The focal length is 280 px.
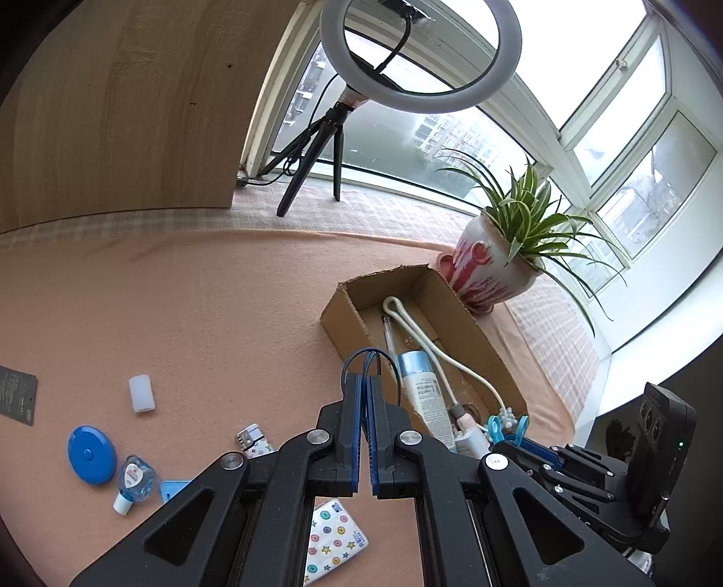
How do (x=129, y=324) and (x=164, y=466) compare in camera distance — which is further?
(x=129, y=324)

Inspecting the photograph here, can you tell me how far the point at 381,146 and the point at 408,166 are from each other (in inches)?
4.37

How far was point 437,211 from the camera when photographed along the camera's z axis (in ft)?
2.37

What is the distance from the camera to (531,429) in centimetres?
38.1

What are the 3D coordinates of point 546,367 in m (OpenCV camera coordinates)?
(0.422, 0.137, 0.531)

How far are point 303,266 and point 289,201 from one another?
0.12 m

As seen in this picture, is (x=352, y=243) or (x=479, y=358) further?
(x=352, y=243)

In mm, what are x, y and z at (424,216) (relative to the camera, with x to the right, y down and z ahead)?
(152, -229, 655)

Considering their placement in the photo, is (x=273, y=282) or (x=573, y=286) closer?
(x=273, y=282)

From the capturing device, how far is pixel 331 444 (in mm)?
72

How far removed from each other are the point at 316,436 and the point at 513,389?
336 mm

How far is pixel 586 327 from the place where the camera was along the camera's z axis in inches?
37.07

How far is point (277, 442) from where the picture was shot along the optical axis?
21.9cm

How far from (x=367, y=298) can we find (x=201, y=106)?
330mm

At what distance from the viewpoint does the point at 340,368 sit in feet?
0.97

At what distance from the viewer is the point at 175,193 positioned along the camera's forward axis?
0.29 metres

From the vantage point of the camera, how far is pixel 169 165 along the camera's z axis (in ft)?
0.86

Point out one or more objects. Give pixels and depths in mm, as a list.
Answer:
- cardboard box (348, 316): 273 mm
